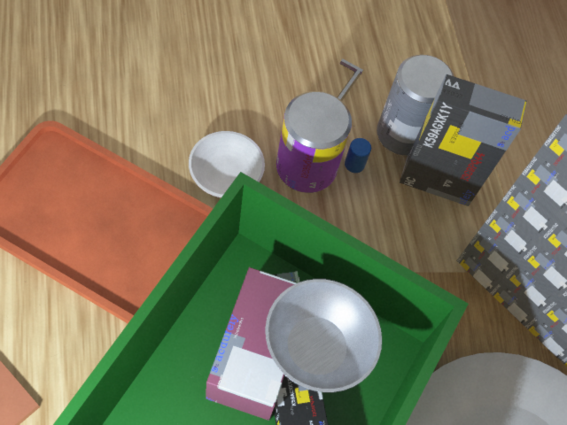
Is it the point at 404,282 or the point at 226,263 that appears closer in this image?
the point at 404,282

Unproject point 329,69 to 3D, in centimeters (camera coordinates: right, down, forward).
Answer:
(5.9, -18.5, 101.7)

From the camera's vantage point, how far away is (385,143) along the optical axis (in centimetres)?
96.0

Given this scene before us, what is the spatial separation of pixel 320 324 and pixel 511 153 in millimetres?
1282

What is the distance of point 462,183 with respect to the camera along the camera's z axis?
0.908m

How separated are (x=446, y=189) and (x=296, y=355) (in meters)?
0.296

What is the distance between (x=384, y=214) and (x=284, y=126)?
17.2 cm

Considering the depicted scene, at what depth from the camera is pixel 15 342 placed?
0.821 metres

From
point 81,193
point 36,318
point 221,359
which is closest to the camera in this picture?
point 221,359

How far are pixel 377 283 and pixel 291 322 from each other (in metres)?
0.100

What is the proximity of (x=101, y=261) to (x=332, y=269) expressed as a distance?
0.836ft

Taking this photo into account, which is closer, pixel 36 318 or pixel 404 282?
pixel 404 282

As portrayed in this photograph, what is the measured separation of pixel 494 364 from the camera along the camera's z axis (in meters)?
0.844

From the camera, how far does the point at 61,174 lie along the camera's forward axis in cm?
90.9

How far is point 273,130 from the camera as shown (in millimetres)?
967

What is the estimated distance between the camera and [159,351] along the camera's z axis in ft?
2.713

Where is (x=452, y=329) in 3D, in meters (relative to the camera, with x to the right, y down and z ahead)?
(0.160, 0.111, 0.744)

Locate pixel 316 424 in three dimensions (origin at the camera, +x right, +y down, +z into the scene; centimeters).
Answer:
(3.3, 20.8, 77.0)

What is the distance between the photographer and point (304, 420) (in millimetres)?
771

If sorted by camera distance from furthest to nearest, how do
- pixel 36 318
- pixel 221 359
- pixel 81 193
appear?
pixel 81 193, pixel 36 318, pixel 221 359

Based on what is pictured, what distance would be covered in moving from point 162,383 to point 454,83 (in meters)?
0.431

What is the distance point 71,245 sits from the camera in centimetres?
87.2

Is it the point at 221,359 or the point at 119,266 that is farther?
the point at 119,266
